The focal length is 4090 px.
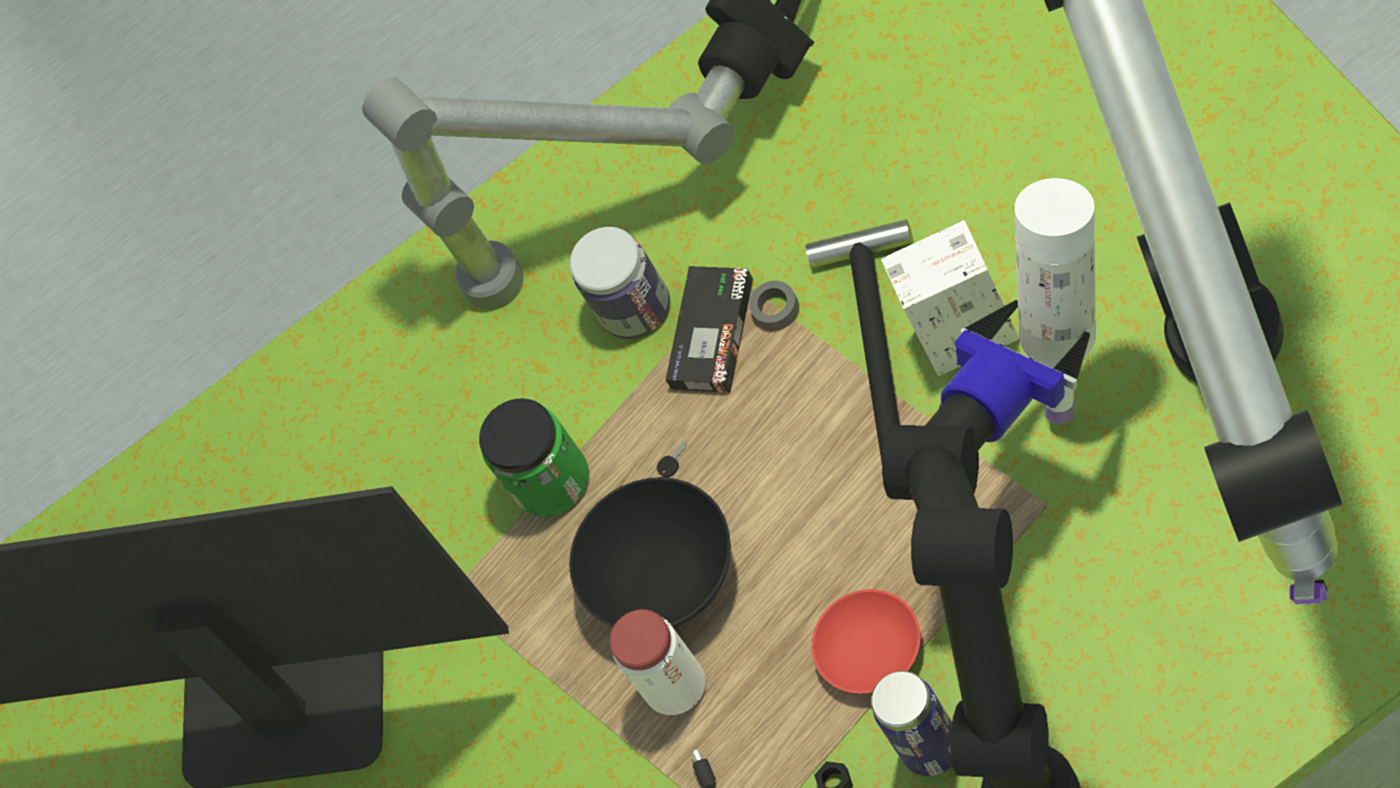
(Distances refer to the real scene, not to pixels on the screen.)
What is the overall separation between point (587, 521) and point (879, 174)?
500 millimetres

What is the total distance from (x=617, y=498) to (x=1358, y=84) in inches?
59.69

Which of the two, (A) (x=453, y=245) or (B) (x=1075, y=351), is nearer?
(B) (x=1075, y=351)

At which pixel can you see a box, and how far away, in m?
[945, 292], 4.096 m

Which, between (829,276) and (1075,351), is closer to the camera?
(1075,351)

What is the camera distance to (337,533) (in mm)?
3894

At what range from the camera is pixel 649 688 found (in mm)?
4077

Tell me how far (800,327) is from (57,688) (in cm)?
85.7

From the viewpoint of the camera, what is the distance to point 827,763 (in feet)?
13.32

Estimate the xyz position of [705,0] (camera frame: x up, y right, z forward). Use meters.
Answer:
(0.541, 0.008, 5.627)

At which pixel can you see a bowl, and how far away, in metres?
(651, 552), 4.229 metres

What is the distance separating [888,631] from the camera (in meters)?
4.12

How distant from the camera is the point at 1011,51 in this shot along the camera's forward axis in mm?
4376

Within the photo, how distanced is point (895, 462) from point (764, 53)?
60.1 cm

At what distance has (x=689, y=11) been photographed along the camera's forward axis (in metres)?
5.63

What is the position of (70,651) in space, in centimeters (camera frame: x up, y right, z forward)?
(-26.0, -63.5, 412.9)

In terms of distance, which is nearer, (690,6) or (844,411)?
(844,411)

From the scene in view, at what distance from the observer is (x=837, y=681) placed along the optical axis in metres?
4.09

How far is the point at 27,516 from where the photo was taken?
5569mm
